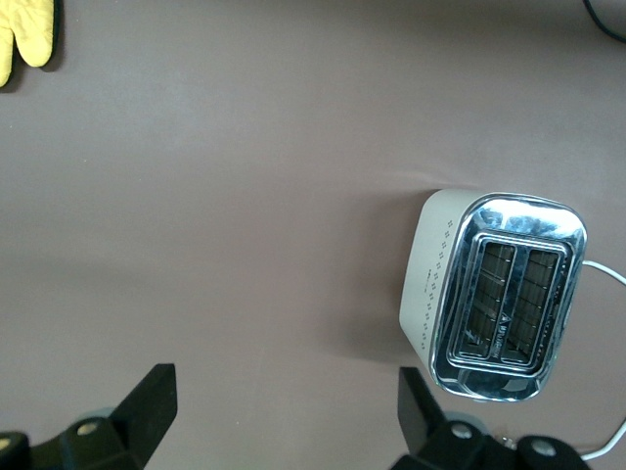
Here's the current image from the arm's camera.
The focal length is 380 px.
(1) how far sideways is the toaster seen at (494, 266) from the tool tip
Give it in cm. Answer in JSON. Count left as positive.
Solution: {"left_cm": -22.7}
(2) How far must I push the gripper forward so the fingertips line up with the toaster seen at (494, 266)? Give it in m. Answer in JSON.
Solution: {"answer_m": 0.284}
